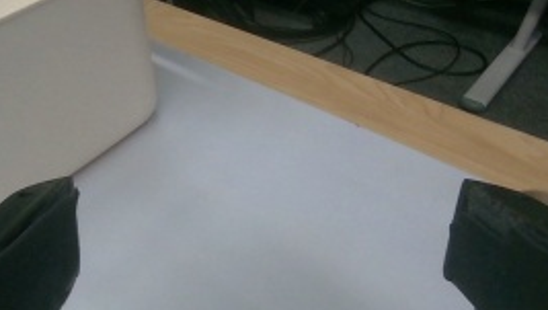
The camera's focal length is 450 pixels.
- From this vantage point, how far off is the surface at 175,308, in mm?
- Somewhere near 271 mm.
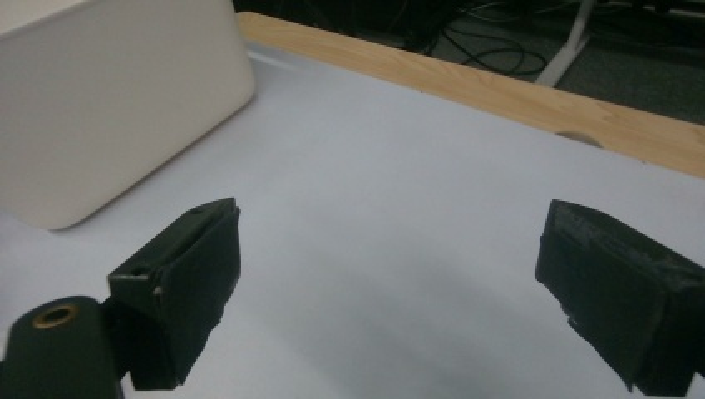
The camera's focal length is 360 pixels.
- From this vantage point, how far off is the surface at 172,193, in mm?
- Somewhere near 318 mm.
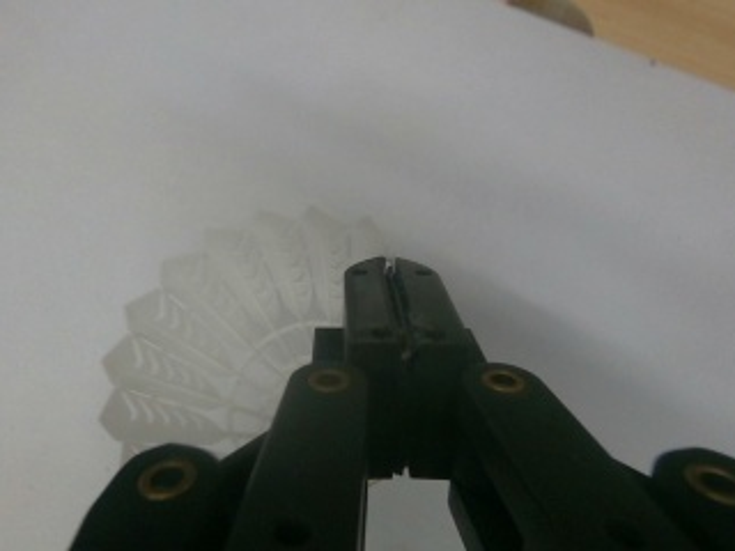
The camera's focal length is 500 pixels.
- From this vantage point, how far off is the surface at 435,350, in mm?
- Somewhere near 83 mm.
